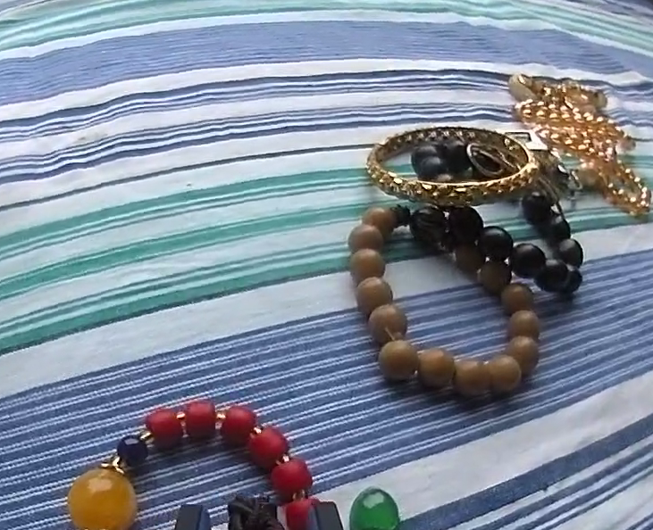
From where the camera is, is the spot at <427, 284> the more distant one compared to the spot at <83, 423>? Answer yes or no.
Yes.
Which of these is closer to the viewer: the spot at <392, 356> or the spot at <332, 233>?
spot at <392, 356>
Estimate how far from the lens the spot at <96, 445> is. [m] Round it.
0.13
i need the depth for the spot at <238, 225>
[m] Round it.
0.19
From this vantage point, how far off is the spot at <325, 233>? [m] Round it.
0.19
